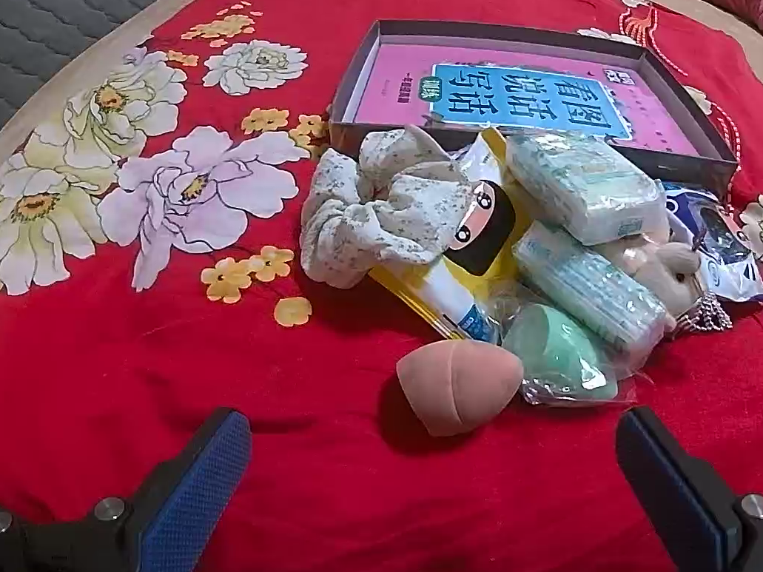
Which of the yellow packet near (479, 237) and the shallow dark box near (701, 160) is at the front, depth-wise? Out of the yellow packet near (479, 237) and the shallow dark box near (701, 160), closest to the camera is the yellow packet.
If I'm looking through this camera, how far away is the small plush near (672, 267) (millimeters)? The distance between the lens and the small plush near (672, 267) is 196 mm.
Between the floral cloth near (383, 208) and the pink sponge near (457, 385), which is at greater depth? Of the floral cloth near (383, 208) and the pink sponge near (457, 385), the camera is farther from the floral cloth.
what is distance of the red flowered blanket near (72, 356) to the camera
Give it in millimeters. The red flowered blanket near (72, 356) has a depth from the camera of 186 mm.
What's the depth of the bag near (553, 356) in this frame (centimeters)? From the lens, the bag near (553, 356) is about 18.4 cm away.
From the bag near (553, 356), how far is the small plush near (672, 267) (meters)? From the bag near (553, 356) to the small plush near (672, 267) it is 0.074 m.
